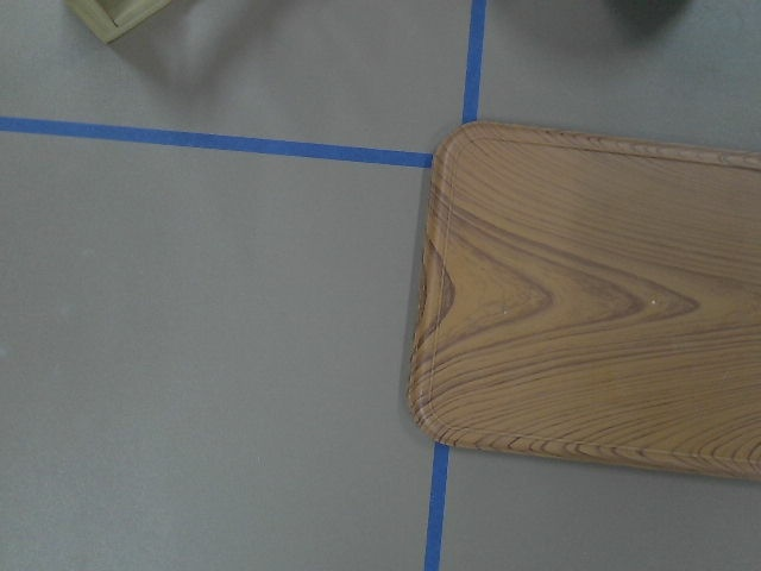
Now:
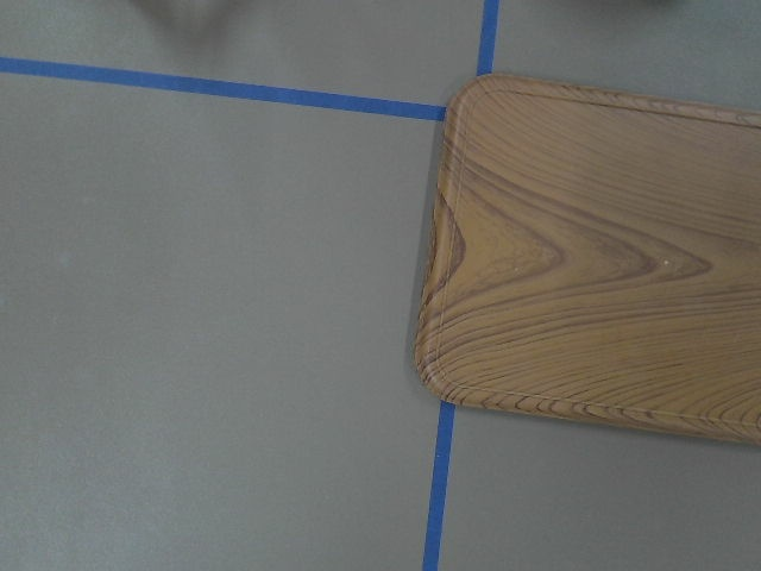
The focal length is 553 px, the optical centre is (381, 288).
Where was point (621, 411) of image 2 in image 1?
[613, 449]
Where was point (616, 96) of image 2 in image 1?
[599, 141]
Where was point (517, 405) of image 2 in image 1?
[510, 445]
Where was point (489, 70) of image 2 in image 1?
[474, 118]
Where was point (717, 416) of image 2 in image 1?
[709, 453]
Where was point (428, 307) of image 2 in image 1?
[420, 351]
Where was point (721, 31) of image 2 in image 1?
[701, 72]
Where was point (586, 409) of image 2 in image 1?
[578, 449]
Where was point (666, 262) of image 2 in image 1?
[653, 302]
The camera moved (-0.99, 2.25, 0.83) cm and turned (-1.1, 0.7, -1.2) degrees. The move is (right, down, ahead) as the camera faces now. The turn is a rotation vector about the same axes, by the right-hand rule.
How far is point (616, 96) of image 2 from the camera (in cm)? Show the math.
Same point in image 1: (599, 141)
Lens distortion: small
Corrected for the turn = (599, 141) rotated by (1.1, -0.7, 1.2) degrees = (595, 135)
Parallax in y = 135 - 96 = 39 px
Pixels from centre = 135 - 288 = -153 px
Depth = (focal length * move down - pixels from centre * move ahead) / parallax = (553 * 2.25 - (-153) * 0.83) / 39 = (1244.25 - (-126.99)) / 39 = 1371.24 / 39 = 35.2 cm
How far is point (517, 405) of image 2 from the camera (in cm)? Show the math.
Same point in image 1: (510, 445)
Lens distortion: small
Corrected for the turn = (510, 445) rotated by (1.1, -0.7, 1.2) degrees = (499, 436)
Parallax in y = 436 - 405 = 31 px
Pixels from centre = 436 - 288 = 148 px
Depth = (focal length * move down - pixels from centre * move ahead) / parallax = (553 * 2.25 - 148 * 0.83) / 31 = (1244.25 - 122.84) / 31 = 1121.41 / 31 = 36.2 cm
